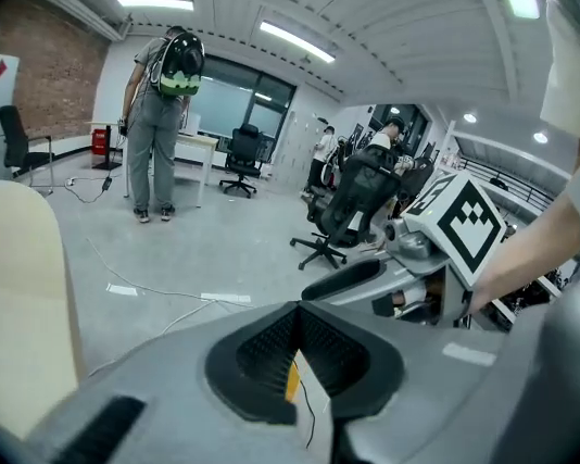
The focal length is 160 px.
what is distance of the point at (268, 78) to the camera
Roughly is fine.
Approximately 310 centimeters.
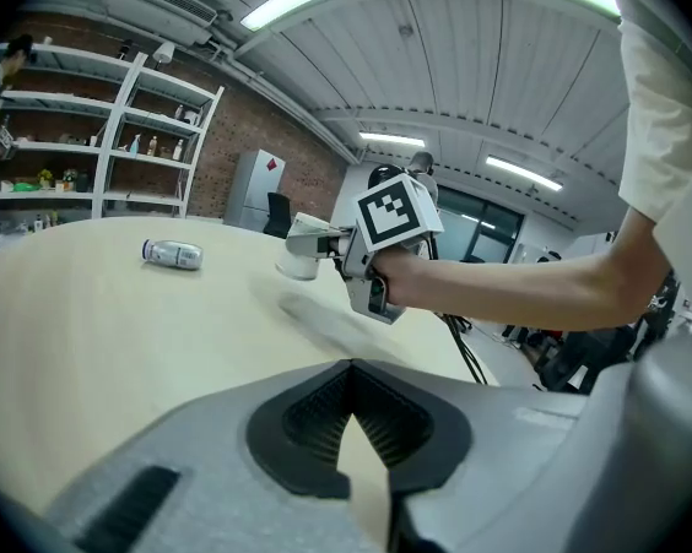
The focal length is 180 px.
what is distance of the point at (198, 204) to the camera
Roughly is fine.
Approximately 226 centimeters.
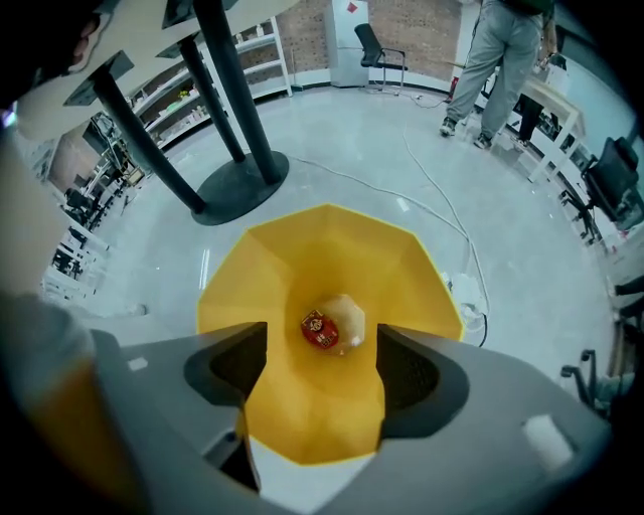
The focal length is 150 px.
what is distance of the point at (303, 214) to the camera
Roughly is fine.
Approximately 15 centimeters.
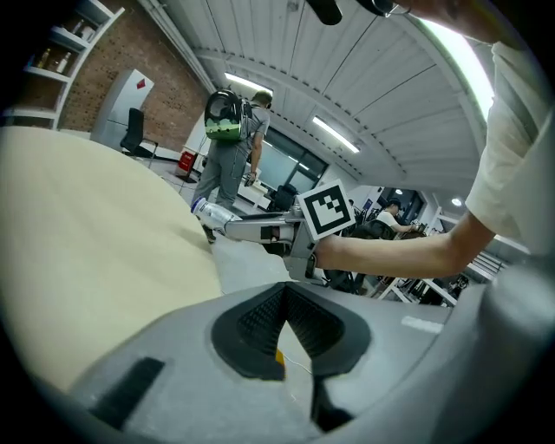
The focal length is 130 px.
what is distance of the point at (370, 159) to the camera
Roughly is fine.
Approximately 298 centimeters.
